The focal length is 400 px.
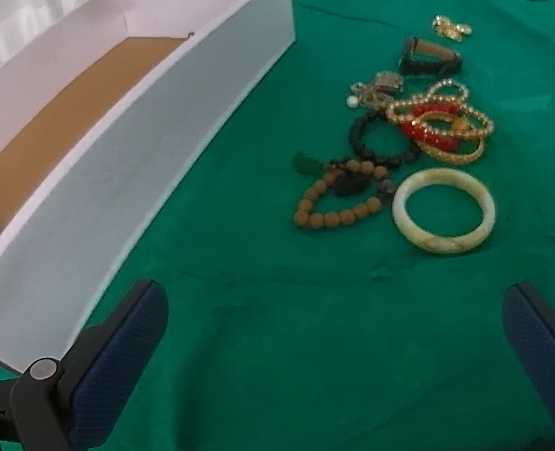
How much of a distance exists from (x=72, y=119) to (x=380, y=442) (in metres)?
0.472

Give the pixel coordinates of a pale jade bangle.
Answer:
(445, 212)

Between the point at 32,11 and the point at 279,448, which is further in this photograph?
the point at 32,11

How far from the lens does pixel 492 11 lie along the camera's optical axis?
49.0 cm

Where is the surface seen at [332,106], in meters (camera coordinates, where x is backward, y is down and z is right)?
(-0.395, -0.122, 0.055)

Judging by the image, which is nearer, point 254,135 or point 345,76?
point 254,135

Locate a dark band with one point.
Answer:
[430, 56]

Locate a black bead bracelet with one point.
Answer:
(375, 146)

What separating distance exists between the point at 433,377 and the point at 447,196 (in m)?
0.150

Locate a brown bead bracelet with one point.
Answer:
(336, 202)

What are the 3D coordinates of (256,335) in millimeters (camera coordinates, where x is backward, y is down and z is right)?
(-252, 71, -15)

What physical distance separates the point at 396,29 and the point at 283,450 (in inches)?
20.11

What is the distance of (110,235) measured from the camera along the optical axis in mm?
290

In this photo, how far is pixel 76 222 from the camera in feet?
0.819

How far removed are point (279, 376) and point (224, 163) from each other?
0.203m

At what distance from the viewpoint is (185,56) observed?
308mm

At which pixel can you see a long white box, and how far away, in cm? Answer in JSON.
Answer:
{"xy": [129, 156], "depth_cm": 28.4}

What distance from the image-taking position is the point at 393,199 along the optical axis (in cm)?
30.4

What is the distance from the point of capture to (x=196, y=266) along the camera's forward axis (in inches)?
11.62

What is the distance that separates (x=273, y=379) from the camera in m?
0.233

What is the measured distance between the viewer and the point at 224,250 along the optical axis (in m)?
0.301

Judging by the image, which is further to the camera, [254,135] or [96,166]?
[254,135]
